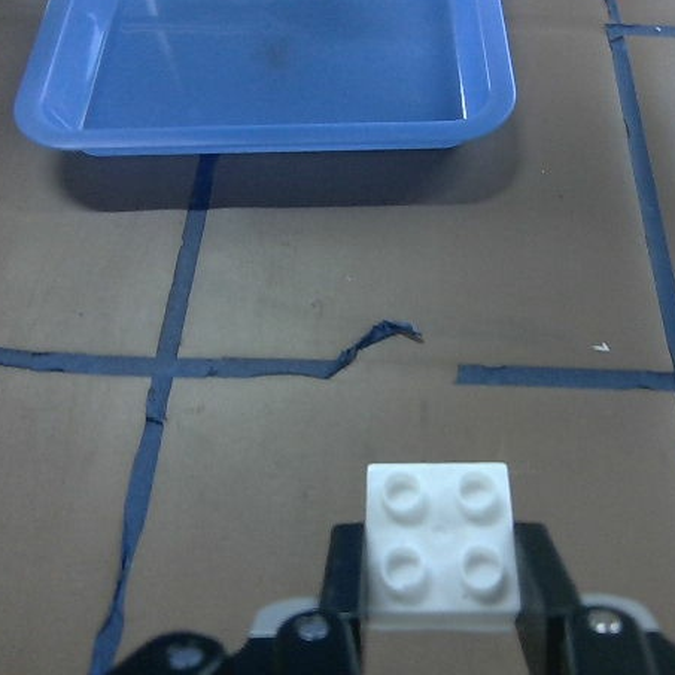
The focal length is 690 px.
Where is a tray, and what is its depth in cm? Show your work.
Pixel: (265, 136)
Opposite edges: (29, 58), (510, 58)
Size in the image = 510 - 29 = 481 px
Real size: about 26.7 cm
Distance = focal length * real size / size in the image = 690 * 26.7 / 481 = 38.3 cm
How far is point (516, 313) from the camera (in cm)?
33.5
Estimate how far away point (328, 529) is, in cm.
28.5
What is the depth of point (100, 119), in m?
0.401
